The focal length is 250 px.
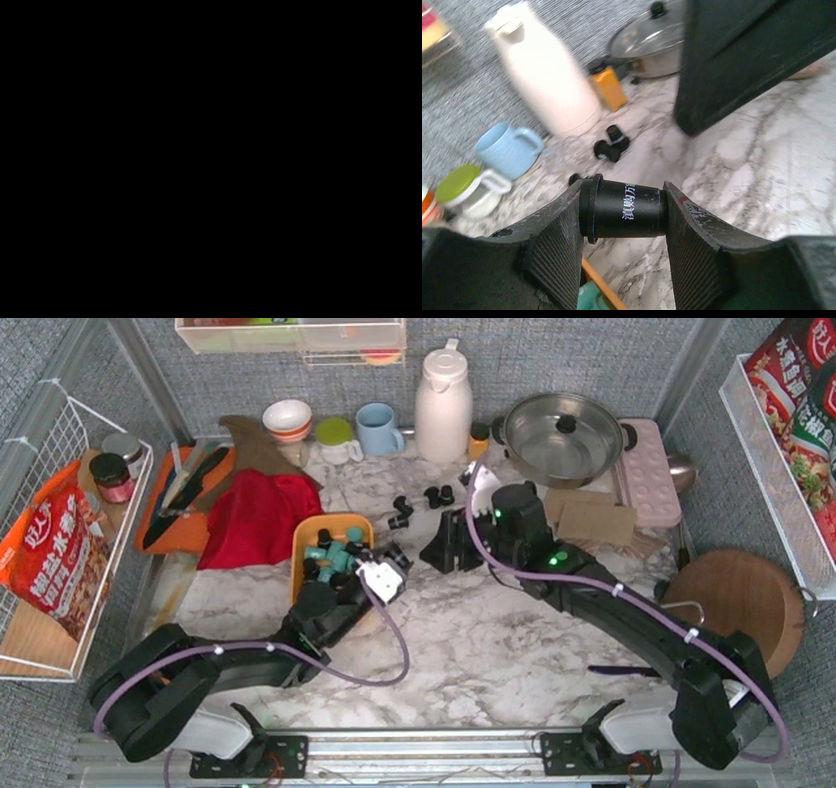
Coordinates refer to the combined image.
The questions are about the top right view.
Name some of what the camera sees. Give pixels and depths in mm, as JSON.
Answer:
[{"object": "black capsule", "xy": [626, 208], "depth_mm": 121}]

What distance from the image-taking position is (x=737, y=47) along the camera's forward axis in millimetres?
96

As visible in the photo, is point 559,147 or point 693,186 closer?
point 693,186

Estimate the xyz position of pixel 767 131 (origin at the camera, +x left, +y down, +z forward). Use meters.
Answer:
(-0.197, -0.035, 0.358)

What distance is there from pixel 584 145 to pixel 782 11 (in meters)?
0.449

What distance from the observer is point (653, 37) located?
64.9 centimetres

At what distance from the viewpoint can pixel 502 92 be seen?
561 mm

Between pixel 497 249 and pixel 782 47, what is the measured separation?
10.8cm

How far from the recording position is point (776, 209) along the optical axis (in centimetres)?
28.2

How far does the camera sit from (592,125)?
537mm

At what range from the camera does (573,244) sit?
0.105 metres

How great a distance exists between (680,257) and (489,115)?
58.6 centimetres

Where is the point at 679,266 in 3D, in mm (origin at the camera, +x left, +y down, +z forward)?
(-20, 43, 98)

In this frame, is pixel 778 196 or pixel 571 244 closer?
pixel 571 244

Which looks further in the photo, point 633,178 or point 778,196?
point 633,178

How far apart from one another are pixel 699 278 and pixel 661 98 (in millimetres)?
474

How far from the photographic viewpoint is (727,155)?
0.358 m

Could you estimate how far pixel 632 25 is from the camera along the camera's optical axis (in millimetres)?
643
